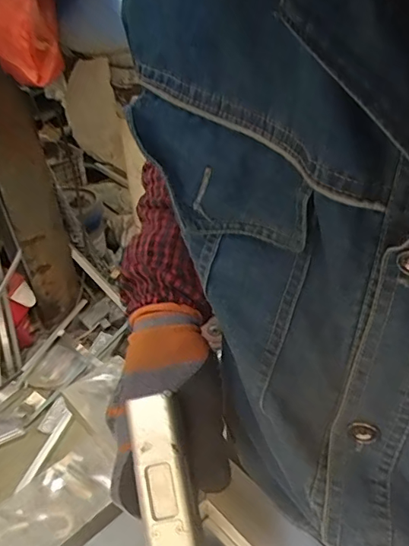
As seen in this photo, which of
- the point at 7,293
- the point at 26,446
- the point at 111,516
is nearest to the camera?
the point at 111,516

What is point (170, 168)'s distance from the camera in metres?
0.289

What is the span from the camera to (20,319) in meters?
1.766

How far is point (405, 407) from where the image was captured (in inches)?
10.10

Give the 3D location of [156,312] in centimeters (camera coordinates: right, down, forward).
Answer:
(-4.1, 3.3, 41.6)

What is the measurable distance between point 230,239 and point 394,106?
129mm

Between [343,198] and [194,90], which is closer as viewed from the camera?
[343,198]

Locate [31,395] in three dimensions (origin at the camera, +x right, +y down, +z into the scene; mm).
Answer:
(-572, 404, 1626)

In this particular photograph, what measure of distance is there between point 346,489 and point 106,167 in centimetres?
246.4

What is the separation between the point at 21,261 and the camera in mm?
1716

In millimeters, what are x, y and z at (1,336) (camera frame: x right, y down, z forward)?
(-699, 219, 1696)

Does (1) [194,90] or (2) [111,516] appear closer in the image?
(1) [194,90]

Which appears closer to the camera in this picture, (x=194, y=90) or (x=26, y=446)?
(x=194, y=90)

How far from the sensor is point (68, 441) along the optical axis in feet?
4.989

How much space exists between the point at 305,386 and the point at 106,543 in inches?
12.21

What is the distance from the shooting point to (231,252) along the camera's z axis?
0.952 ft

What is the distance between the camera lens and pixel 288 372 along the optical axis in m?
0.295

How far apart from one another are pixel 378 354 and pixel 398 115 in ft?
0.418

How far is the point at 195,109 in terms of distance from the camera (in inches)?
10.79

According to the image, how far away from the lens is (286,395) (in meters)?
0.295

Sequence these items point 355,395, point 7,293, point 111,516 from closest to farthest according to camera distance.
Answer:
point 355,395 < point 111,516 < point 7,293

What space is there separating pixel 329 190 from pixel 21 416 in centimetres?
156.3
